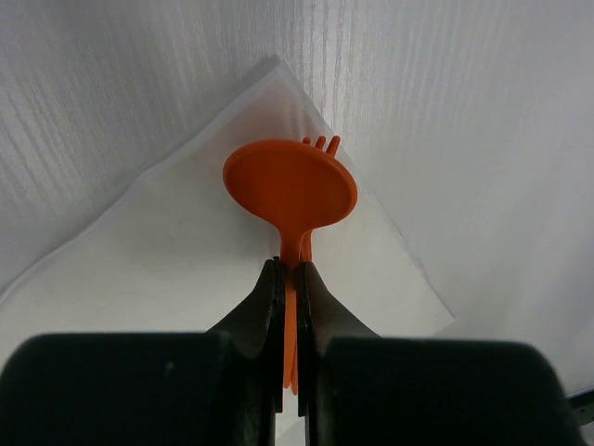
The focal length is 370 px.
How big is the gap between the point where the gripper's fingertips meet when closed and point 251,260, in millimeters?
21

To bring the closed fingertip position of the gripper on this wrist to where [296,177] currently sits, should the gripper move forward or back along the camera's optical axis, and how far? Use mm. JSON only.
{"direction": "back", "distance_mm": 32}

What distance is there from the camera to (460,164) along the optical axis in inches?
6.39

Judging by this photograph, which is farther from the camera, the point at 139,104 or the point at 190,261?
the point at 190,261

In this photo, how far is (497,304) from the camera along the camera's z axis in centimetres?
24.1

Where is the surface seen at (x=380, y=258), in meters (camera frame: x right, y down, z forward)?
(0.042, 0.017, 0.184)

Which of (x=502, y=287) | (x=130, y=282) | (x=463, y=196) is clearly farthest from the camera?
(x=502, y=287)

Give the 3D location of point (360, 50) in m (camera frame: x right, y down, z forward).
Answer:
(0.021, -0.059, 0.122)

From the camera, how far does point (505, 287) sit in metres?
0.232

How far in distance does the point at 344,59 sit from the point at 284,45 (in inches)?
0.84

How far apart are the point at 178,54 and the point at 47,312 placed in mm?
118

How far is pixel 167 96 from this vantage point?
11.5 centimetres

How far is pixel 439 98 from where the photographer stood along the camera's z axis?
0.141m

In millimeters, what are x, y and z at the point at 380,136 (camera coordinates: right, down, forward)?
(32, -35, 143)

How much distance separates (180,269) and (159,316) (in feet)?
0.096

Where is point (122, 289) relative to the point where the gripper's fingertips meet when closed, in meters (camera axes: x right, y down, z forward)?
(-0.071, 0.009, 0.003)

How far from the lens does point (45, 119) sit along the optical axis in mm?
109

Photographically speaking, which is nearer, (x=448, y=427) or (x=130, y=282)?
(x=448, y=427)

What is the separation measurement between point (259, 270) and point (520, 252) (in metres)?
0.156

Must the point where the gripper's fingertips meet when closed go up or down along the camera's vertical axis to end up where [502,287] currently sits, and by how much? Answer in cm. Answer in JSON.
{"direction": "down", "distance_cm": 2.2}

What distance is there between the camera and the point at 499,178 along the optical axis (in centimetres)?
17.4

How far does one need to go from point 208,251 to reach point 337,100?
0.259 ft

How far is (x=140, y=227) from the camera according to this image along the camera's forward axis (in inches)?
5.42

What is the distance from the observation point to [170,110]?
0.384 feet

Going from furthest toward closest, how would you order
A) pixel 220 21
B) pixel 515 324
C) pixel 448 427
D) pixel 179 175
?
pixel 515 324, pixel 179 175, pixel 220 21, pixel 448 427

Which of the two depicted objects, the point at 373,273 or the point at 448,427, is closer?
the point at 448,427

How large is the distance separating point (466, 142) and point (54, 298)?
0.602 ft
